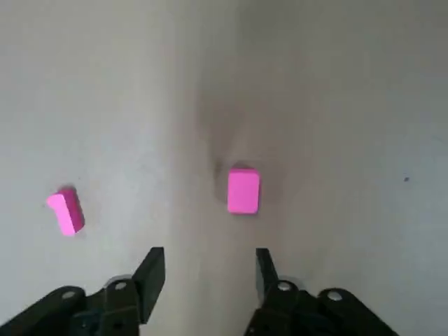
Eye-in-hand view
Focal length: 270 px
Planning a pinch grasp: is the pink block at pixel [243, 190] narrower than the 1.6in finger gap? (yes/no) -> yes
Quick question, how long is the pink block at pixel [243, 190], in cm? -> 3.5
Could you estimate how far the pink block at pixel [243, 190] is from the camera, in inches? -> 8.2
